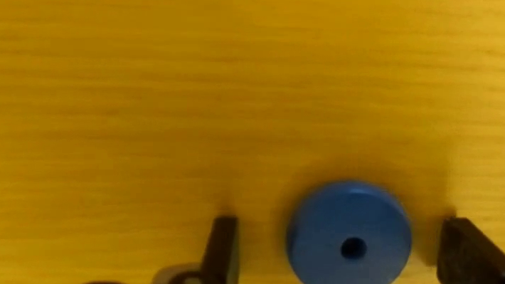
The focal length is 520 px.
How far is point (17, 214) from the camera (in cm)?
15.6
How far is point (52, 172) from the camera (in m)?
0.152
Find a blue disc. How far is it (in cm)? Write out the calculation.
Pixel: (351, 276)
Endpoints: (286, 240), (411, 240)
Size in the image = 411 - 286 = 125 px
Real size ≈ 3.7 cm
Distance from the camera = focal length × real size / size in the image = 520 × 3.7 / 125 = 15.4 cm
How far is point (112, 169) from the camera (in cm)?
15.3
